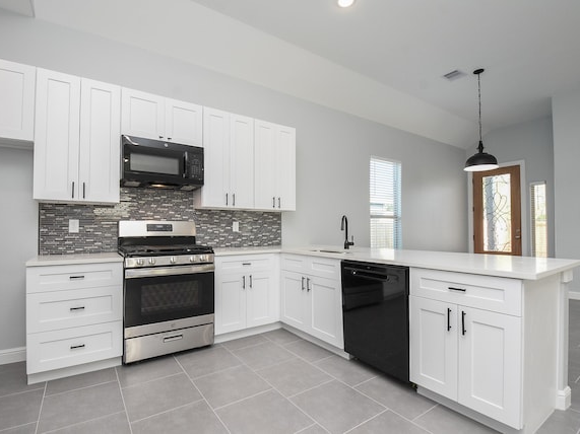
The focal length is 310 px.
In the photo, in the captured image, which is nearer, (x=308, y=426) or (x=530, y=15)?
(x=308, y=426)

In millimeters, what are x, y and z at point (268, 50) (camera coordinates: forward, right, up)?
(3546, -247, 1894)

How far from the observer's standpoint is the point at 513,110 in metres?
5.76

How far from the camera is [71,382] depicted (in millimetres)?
2251

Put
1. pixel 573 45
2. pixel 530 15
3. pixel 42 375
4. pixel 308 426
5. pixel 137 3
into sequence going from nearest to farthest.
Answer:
1. pixel 308 426
2. pixel 42 375
3. pixel 137 3
4. pixel 530 15
5. pixel 573 45

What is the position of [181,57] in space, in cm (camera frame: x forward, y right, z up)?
(334, -117, 172)

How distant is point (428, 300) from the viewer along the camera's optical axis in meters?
2.05

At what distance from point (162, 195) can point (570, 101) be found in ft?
20.4

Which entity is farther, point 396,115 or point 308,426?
point 396,115

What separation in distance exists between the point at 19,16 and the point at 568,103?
711 cm

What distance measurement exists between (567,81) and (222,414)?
6.18m

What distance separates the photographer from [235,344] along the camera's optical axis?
10.0 feet

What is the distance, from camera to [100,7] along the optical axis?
271 cm

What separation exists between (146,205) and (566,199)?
20.1 ft

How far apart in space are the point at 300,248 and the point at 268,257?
1.19ft

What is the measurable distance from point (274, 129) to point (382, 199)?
2.64 metres

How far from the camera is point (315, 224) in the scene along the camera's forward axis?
14.7 feet

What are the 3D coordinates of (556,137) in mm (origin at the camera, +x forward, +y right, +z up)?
(5210, 4280, 1286)

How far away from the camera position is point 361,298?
2466 millimetres

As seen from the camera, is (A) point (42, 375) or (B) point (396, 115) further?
(B) point (396, 115)

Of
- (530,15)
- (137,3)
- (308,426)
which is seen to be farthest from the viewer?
(530,15)

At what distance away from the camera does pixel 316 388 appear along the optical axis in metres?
2.21

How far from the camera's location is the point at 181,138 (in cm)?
307
